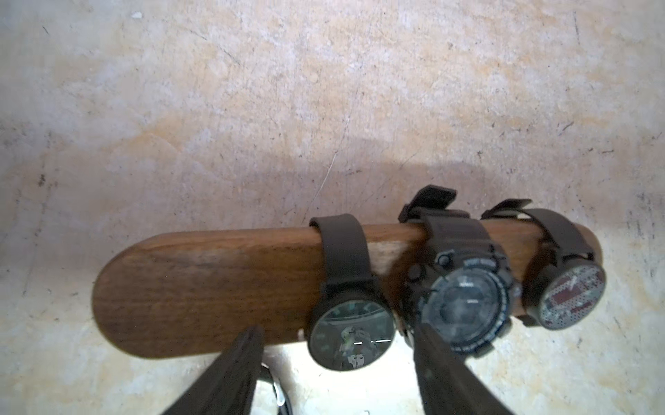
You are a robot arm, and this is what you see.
How long is a straight line from the fingertips to the black round-faced watch at (352, 323)?
0.008 metres
How far left/right must the TCP travel to sit in line with the brown wooden stand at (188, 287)?
[A] left 0.059 metres
[B] right 0.059 metres
A
What is the depth gap between the gripper fingertips and the brown wooden stand, along the approach direction only?
0.007 metres
